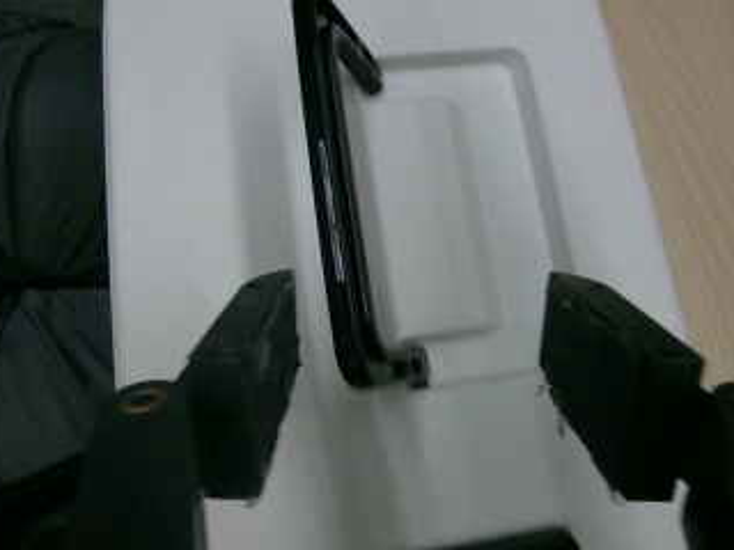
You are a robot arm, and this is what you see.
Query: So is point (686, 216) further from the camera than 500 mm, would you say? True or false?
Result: False
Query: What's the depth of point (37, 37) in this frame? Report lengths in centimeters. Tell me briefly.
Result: From the viewpoint of this photo, point (37, 37) is 38.7 cm away.
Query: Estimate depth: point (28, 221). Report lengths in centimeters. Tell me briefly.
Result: Seen from the camera, point (28, 221) lies at a depth of 36.4 cm.
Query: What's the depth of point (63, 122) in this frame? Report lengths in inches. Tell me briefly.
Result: In camera coordinates, point (63, 122) has a depth of 14.9 in.
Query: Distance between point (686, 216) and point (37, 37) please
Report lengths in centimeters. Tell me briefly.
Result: Point (686, 216) and point (37, 37) are 48.3 cm apart.
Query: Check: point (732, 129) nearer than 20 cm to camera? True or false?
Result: False
